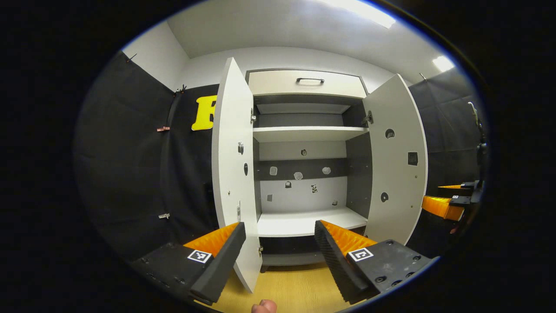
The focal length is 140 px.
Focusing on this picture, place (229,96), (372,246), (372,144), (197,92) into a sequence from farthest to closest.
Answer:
(197,92) > (372,144) > (229,96) > (372,246)

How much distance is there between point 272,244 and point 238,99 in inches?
26.98

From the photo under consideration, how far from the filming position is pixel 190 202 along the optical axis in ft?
2.428

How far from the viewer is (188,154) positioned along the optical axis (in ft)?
2.569

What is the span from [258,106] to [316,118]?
32.7 centimetres

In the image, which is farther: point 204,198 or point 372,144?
point 204,198

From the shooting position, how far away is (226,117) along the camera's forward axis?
259 millimetres

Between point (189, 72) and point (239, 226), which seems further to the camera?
point (189, 72)

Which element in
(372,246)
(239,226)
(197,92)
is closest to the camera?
(372,246)

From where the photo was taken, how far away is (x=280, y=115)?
72.5 centimetres

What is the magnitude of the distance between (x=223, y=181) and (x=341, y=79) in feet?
2.011

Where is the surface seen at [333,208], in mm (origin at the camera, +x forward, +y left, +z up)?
(689, -316, -321)

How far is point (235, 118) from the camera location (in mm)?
316

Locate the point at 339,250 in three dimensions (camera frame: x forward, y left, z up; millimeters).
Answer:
(73, -45, -77)

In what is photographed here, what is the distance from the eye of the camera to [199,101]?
2.754 feet

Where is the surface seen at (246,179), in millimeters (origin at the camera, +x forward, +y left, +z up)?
(393, 89, -69)

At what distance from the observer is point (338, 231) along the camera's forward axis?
10.4cm

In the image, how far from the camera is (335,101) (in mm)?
526

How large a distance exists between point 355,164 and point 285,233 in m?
0.484

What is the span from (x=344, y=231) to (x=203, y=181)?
33.80 inches

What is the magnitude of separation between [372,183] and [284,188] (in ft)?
1.461

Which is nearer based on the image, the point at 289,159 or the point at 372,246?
the point at 372,246

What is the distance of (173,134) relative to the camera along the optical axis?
0.793m
